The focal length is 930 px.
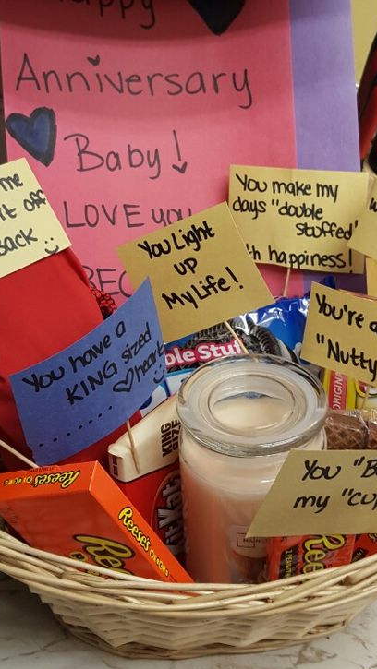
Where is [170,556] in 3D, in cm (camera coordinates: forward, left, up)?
(61, 1, -14)

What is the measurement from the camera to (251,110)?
2.70 feet

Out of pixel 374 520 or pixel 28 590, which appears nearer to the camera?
pixel 374 520

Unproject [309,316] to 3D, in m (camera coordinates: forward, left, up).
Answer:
(0.69, -0.09, 0.01)

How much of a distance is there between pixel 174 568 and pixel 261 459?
3.7 inches

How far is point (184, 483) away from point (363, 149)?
16.0 inches

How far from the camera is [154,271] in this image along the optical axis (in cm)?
71

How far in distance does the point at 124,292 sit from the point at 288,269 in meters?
0.14

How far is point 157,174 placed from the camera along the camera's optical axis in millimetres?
805

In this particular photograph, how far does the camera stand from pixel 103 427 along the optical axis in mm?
625

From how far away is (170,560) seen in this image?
24.0 inches

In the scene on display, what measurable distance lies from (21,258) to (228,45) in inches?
11.5

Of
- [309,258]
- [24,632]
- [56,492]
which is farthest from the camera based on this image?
[309,258]

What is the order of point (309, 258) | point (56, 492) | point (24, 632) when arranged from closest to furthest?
point (56, 492) → point (24, 632) → point (309, 258)

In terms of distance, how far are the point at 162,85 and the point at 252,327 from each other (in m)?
0.23

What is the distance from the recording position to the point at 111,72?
78cm

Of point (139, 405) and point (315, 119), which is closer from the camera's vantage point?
point (139, 405)

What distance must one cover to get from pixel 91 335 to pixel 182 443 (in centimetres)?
9

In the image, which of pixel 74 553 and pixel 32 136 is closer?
pixel 74 553

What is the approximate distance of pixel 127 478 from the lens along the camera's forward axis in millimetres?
641

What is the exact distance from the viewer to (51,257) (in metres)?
0.67

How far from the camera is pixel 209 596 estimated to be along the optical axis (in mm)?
535

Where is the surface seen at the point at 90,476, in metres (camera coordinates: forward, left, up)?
(0.54, 0.06, -0.08)
